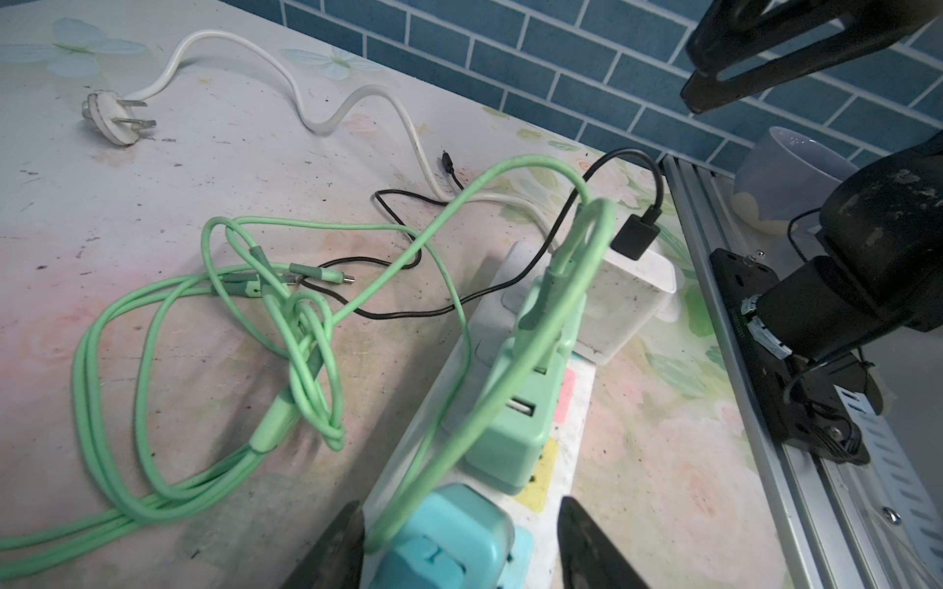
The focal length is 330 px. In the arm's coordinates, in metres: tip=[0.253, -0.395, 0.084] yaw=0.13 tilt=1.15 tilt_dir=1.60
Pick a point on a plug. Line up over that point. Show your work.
Plug: pixel (109, 117)
Going straight down, the gripper lands at: (419, 547)
Error right in the picture ≈ -0.237 m
Error up in the picture ≈ 0.232 m
Picture right, in the arm's axes = (cos(yaw), sin(yaw)) = (cos(0.13), sin(0.13)) = (0.992, 0.130)
Picture up, in the arm's axes = (-sin(yaw), cos(yaw)) = (-0.130, 0.992)
Move = error right × picture right + error up × picture up = -0.237 × (0.992, 0.130) + 0.232 × (-0.130, 0.992) = (-0.265, 0.199) m
Target = tip + move = (0.253, -0.395) + (-0.265, 0.199) = (-0.012, -0.196) m
Distance to move = √((-0.265)² + 0.199²) = 0.331 m
Already lined up (within 0.02 m)? 0.331 ≥ 0.02, so no
